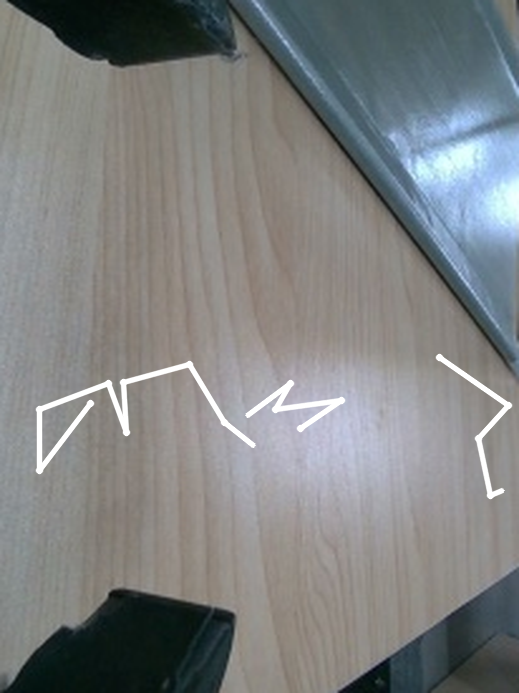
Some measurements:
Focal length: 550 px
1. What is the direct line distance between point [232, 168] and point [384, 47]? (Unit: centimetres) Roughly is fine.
roughly 15 cm
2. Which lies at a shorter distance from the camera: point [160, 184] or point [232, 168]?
point [160, 184]
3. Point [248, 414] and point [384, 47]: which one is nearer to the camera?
point [248, 414]
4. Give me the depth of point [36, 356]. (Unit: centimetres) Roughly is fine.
roughly 13 cm
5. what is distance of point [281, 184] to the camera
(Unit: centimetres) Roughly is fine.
roughly 20 cm
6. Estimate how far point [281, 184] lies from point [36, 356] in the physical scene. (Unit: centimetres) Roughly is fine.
roughly 11 cm
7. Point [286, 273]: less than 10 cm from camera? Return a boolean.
false
